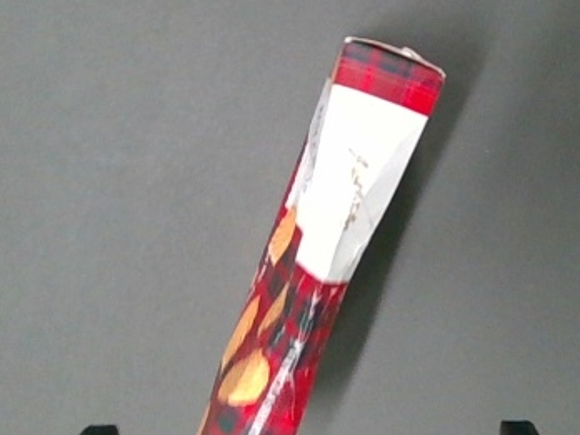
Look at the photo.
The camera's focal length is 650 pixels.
Give me the depth of the point at (207, 327).
A. 378 millimetres B. 207 millimetres
A.
Figure out whether the point at (134, 170) or the box at (314, 262) is nearer the camera.
A. the point at (134, 170) B. the box at (314, 262)
B.
Which one is deeper in the image, the point at (0, 112) or the point at (275, 367)?
A. the point at (0, 112) B. the point at (275, 367)
A.
